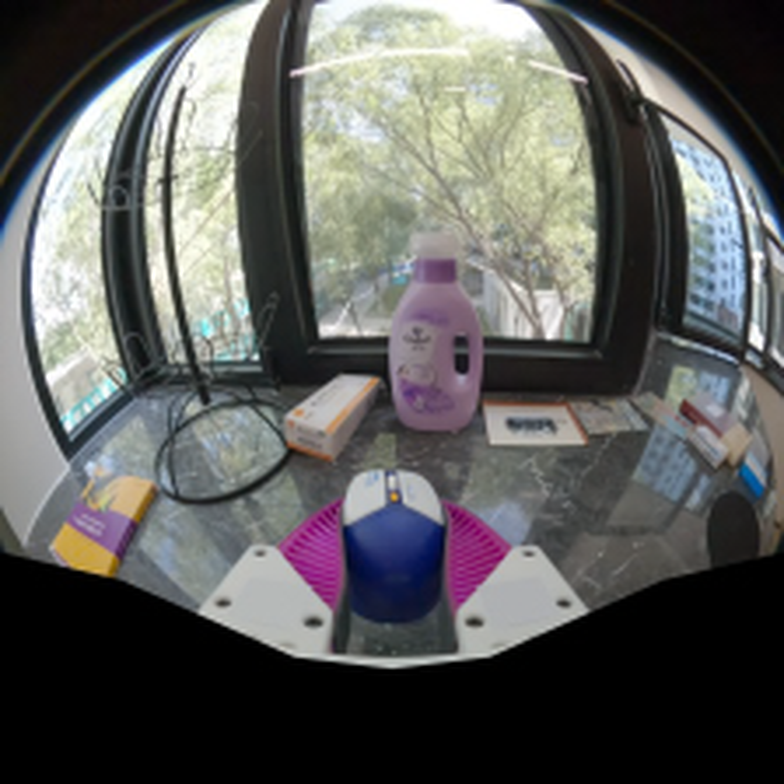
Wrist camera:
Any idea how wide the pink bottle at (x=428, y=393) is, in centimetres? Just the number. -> 11.5
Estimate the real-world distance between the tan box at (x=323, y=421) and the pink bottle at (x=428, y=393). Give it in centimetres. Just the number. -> 14.5
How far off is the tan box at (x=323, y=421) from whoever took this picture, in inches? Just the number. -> 15.3
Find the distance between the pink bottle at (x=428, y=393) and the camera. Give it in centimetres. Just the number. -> 41.5
